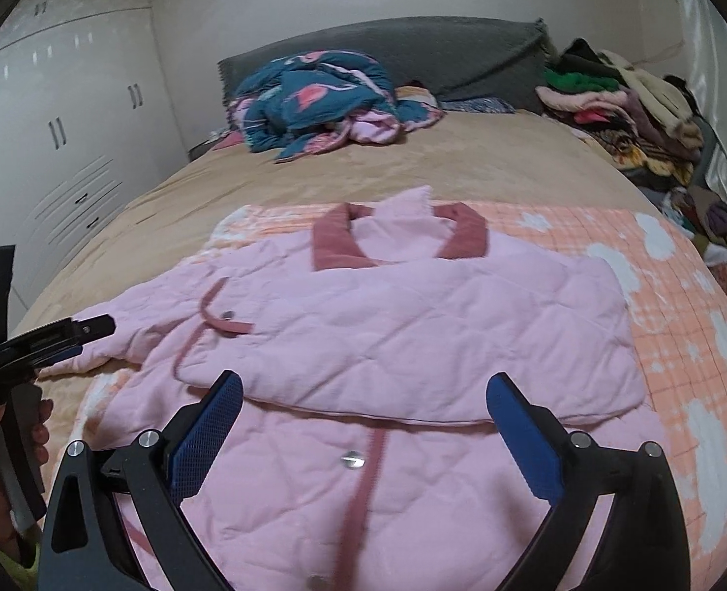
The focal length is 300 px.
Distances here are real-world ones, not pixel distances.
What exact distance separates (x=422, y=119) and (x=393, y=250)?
0.933 metres

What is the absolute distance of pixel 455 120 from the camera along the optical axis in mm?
1121

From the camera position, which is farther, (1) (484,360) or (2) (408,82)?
(2) (408,82)

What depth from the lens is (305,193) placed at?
0.658 meters

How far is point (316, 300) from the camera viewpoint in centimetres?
28.3

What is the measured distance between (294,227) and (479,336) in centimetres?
39.3

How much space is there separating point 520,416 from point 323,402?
0.158m

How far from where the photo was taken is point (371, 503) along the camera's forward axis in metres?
0.165

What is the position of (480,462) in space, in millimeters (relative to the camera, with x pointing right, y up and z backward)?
(81, -117, -176)

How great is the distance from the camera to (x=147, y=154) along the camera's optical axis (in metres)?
1.804

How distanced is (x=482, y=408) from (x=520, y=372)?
44mm

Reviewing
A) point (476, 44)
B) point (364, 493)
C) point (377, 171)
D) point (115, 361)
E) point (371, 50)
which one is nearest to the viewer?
point (364, 493)

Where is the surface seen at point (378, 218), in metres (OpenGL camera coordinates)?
(0.022, 0.113, -0.434)

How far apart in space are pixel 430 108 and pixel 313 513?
4.491ft

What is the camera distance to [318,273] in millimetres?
328

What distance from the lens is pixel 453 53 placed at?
1.260m

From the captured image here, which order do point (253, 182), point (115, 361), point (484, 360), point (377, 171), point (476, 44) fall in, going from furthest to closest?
point (476, 44) → point (253, 182) → point (377, 171) → point (115, 361) → point (484, 360)

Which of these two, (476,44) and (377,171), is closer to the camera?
(377,171)

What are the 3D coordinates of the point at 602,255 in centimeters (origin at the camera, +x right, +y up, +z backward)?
(37.2, 6.1, -35.8)

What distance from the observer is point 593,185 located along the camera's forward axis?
538mm

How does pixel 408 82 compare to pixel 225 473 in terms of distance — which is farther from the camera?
pixel 408 82

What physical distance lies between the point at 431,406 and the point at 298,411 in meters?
0.108

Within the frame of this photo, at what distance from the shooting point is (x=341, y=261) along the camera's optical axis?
0.362 m
